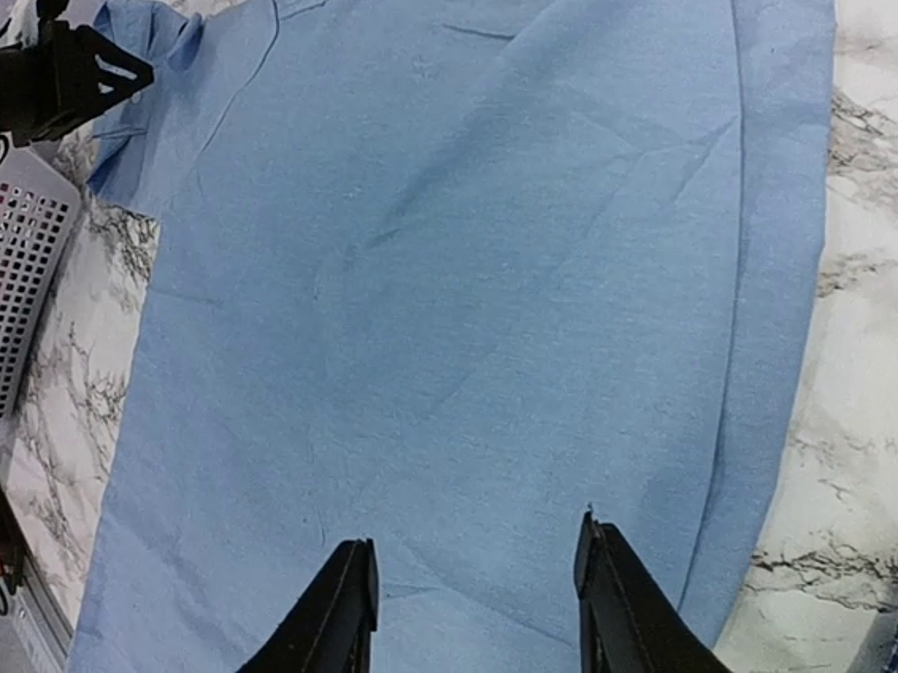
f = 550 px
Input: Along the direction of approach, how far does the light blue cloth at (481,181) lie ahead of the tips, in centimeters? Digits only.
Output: 15.3
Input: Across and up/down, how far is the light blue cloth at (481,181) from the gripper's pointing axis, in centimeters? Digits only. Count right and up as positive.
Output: (1.0, 3.1)
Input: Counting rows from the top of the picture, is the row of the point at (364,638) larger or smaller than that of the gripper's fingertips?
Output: larger
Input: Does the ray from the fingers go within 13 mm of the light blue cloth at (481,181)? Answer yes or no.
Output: no
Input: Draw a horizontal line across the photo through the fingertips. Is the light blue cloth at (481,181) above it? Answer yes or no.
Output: yes
